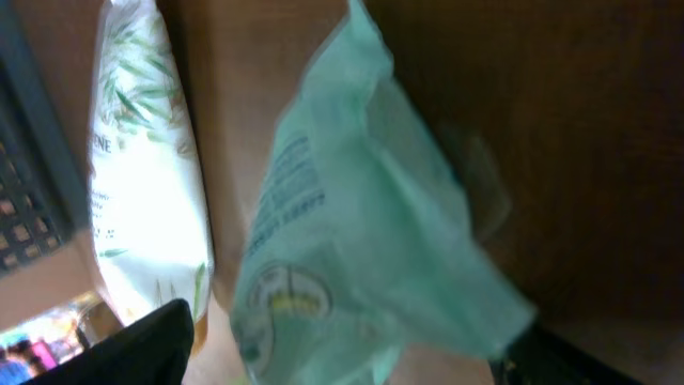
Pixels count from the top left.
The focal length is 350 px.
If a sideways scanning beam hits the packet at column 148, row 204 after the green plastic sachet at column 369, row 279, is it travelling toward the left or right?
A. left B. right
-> A
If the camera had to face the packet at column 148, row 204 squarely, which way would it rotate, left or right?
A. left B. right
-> A
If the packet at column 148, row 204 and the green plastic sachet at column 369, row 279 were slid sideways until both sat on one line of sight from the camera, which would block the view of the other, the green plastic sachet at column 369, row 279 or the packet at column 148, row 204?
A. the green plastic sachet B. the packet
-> A
